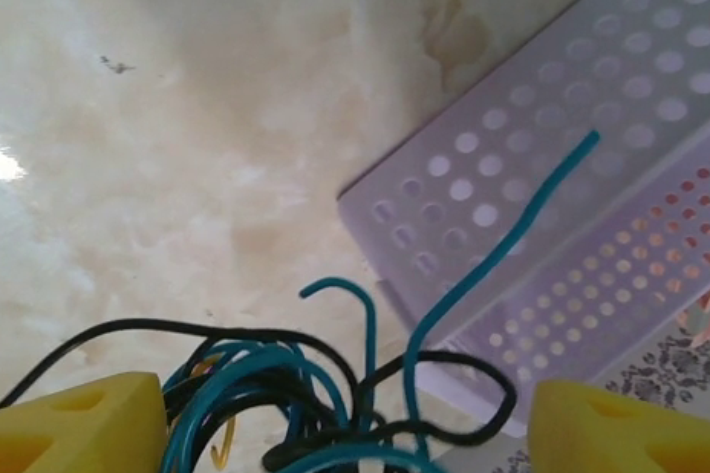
1. Quick one: lateral offset from the jaws to the lilac basket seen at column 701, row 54 (inches)? Leave out the unit. Use signs: + is right.
5.0
2. I need the approach-axis distance from the fingertips to the lilac basket. Use inches. Leave out the unit.
5.7
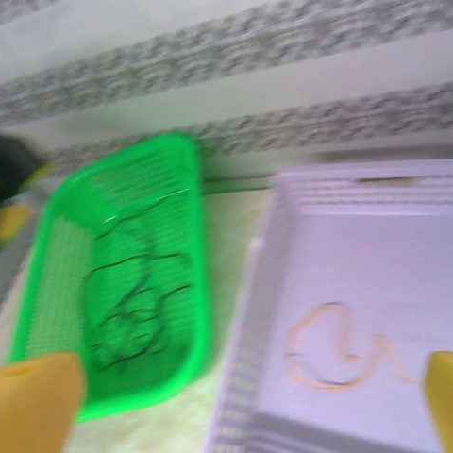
3. Quick one: lateral offset from the jaws to the lavender plastic basket seen at column 386, row 263 (inches)? Leave out the unit. Count right as positive.
6.2
4. I need the approach-axis distance from the fingertips to the lavender plastic basket seen at column 386, row 263. Use inches. Leave out the unit.
11.8
